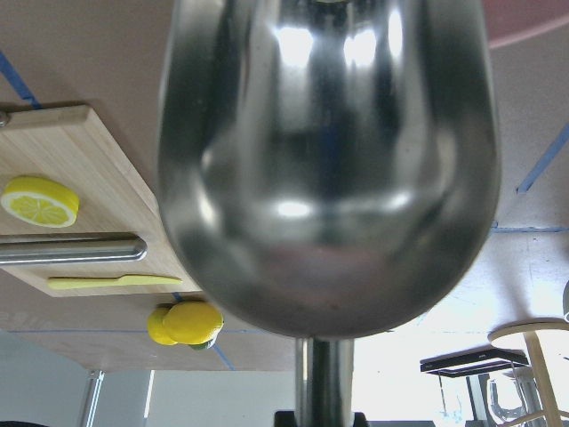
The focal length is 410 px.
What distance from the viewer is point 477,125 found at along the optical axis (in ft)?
0.396

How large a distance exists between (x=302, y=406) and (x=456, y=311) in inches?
25.55

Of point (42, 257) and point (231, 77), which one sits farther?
point (42, 257)

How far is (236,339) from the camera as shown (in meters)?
0.854

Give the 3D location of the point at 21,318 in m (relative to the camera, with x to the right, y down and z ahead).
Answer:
(-0.475, 0.191, 0.738)

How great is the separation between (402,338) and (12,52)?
790mm

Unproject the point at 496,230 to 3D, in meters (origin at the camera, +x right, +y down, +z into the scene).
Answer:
(0.229, 0.020, 0.446)

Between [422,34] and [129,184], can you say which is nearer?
[422,34]

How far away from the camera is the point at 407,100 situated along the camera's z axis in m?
0.107

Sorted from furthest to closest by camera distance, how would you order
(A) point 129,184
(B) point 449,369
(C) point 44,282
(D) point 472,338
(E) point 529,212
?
(B) point 449,369 > (D) point 472,338 > (C) point 44,282 > (E) point 529,212 > (A) point 129,184

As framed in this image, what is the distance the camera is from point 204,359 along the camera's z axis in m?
1.031

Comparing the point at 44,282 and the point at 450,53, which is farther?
the point at 44,282

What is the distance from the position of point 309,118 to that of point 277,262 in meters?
0.037

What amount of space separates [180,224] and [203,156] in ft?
0.069

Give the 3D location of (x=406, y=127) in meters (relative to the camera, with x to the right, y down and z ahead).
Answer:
(0.031, -0.022, 0.107)

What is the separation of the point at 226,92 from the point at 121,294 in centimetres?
53.5

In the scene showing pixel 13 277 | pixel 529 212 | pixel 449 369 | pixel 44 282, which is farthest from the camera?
pixel 449 369

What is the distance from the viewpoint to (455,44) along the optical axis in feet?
0.382

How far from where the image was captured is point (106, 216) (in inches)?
15.55

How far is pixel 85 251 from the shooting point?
0.419m

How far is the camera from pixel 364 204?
10.3cm

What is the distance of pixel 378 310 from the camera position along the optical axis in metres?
0.105
